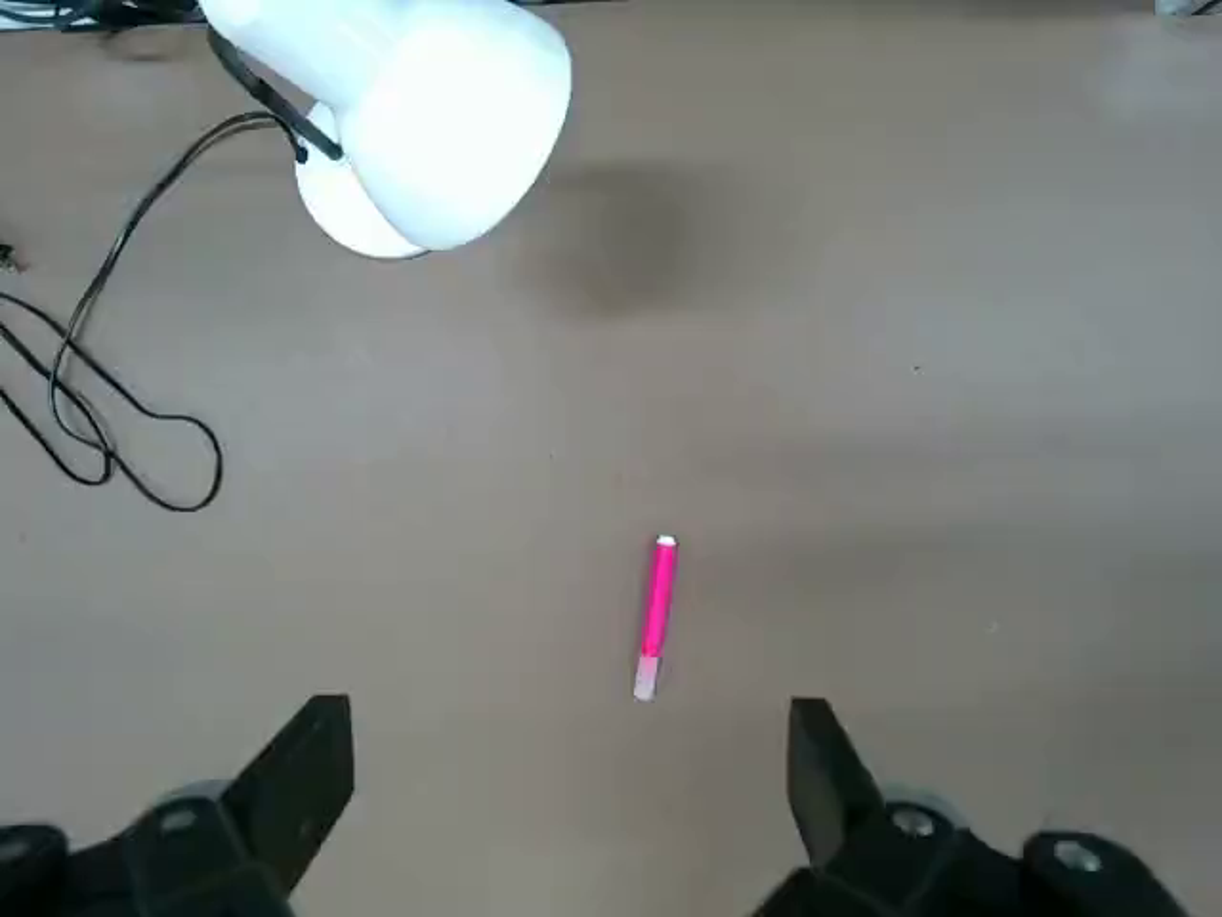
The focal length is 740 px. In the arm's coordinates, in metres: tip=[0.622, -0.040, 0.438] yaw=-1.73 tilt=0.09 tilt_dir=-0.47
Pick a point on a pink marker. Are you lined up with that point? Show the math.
Pink marker: pixel (669, 549)
Going straight down, the gripper lands at: (598, 512)
Error right in the image ≈ 0.055 m
Error up in the image ≈ -0.030 m
Image right, in the arm's axes = (cos(yaw), sin(yaw)) = (cos(-1.73), sin(-1.73)) = (-0.159, -0.987)
Image up, in the arm's axes = (-sin(yaw), cos(yaw)) = (0.987, -0.159)
Move = error right × image right + error up × image up = 0.055 × (-0.159, -0.987) + (-0.030) × (0.987, -0.159) = (-0.038, -0.050) m
Target = tip + move = (0.622, -0.040) + (-0.038, -0.050) = (0.584, -0.090) m
Distance to move = √((-0.038)² + (-0.050)²) = 0.063 m
Lined up (within 0.02 m)? 0.063 ≥ 0.02, so no
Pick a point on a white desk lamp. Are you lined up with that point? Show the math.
White desk lamp: pixel (443, 94)
Going straight down, the gripper lands at: (598, 512)
Error right in the image ≈ -0.055 m
Error up in the image ≈ 0.193 m
Image right, in the arm's axes = (cos(yaw), sin(yaw)) = (cos(-1.73), sin(-1.73)) = (-0.159, -0.987)
Image up, in the arm's axes = (-sin(yaw), cos(yaw)) = (0.987, -0.159)
Move = error right × image right + error up × image up = -0.055 × (-0.159, -0.987) + 0.193 × (0.987, -0.159) = (0.199, 0.024) m
Target = tip + move = (0.622, -0.040) + (0.199, 0.024) = (0.821, -0.016) m
Distance to move = √(0.199² + 0.024²) = 0.200 m
Lined up (within 0.02 m)? 0.200 ≥ 0.02, so no
